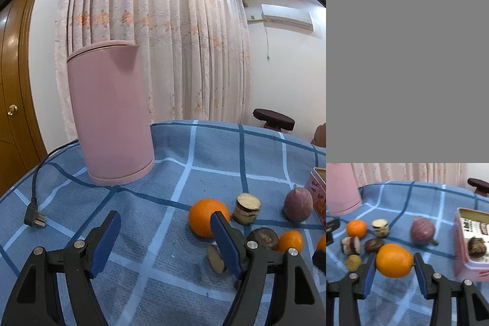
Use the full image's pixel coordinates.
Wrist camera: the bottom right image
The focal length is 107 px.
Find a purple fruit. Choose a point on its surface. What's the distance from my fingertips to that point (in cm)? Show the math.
Where the fingertips would meet: pixel (395, 258), depth ~ 12.9 cm
Purple fruit: pixel (422, 231), depth ~ 17.1 cm
Ahead = object depth - fingertip depth = 17.1 - 12.9 = 4.2 cm
Right of the fingertips ~ 4.5 cm
Down from the fingertips ~ -3.2 cm
Straight-line distance = sqrt(ahead**2 + right**2 + down**2) = sqrt(4.2**2 + 4.5**2 + (-3.2)**2) = 6.9 cm
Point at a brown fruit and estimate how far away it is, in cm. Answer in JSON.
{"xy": [477, 247], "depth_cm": 13.9}
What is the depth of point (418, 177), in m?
1.23
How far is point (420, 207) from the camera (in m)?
0.29
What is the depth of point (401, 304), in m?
0.12
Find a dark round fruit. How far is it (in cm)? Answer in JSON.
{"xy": [373, 245], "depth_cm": 17.8}
